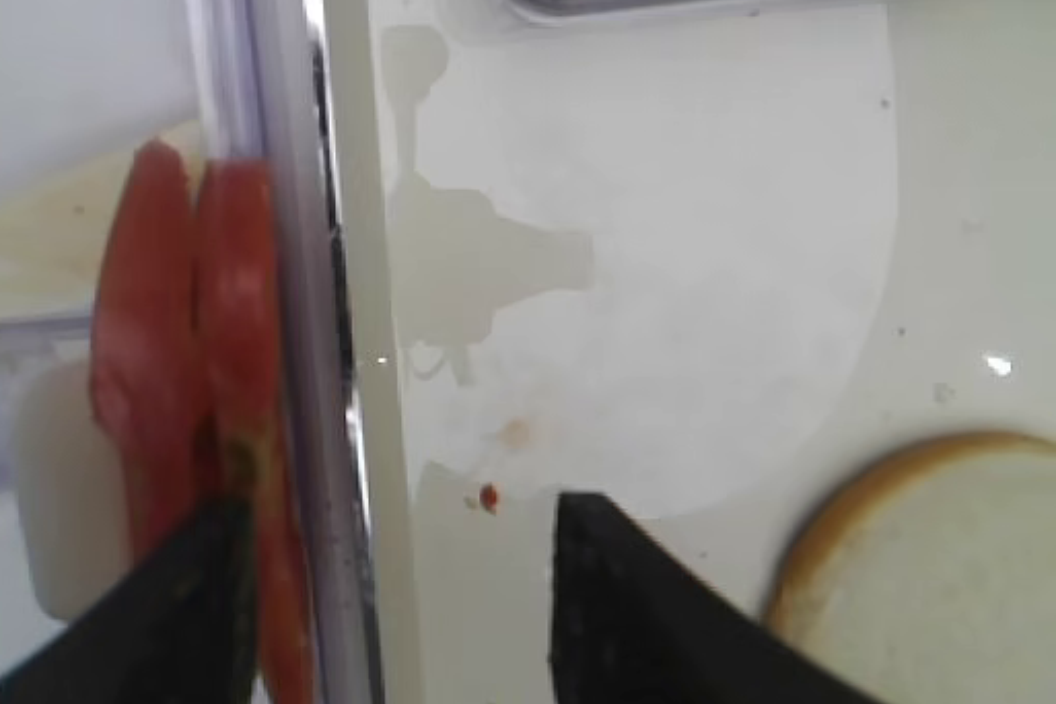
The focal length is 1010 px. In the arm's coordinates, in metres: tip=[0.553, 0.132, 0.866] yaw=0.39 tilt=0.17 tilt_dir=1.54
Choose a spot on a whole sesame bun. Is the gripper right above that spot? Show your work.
Whole sesame bun: pixel (917, 587)
Spot straight below the gripper: (372, 380)
Gap right in the picture ≈ 0.108 m
Gap up in the picture ≈ -0.041 m
Picture right, in the arm's axes = (cos(yaw), sin(yaw)) = (cos(0.39), sin(0.39)) = (0.925, 0.380)
Picture up, in the arm's axes = (-sin(yaw), cos(yaw)) = (-0.380, 0.925)
Move = gap right · picture right + gap up · picture up = 0.108 · (0.925, 0.380) + (-0.041) · (-0.380, 0.925) = (0.115, 0.003) m
Goal = tip + move = (0.553, 0.132) + (0.115, 0.003) = (0.668, 0.135) m
Length of the move = √(0.115² + 0.003²) = 0.115 m
Lined up (within 0.02 m)? 0.115 ≥ 0.02, so no
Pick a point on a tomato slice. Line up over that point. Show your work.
Tomato slice: pixel (239, 320)
Spot straight below the gripper: (372, 380)
Gap right in the picture ≈ -0.021 m
Gap up in the picture ≈ 0.025 m
Picture right, in the arm's axes = (cos(yaw), sin(yaw)) = (cos(0.39), sin(0.39)) = (0.925, 0.380)
Picture up, in the arm's axes = (-sin(yaw), cos(yaw)) = (-0.380, 0.925)
Move = gap right · picture right + gap up · picture up = -0.021 · (0.925, 0.380) + 0.025 · (-0.380, 0.925) = (-0.029, 0.015) m
Goal = tip + move = (0.553, 0.132) + (-0.029, 0.015) = (0.524, 0.147) m
Length of the move = √((-0.029)² + 0.015²) = 0.033 m
Lined up before moving (within 0.02 m)? 0.033 ≥ 0.02, so no
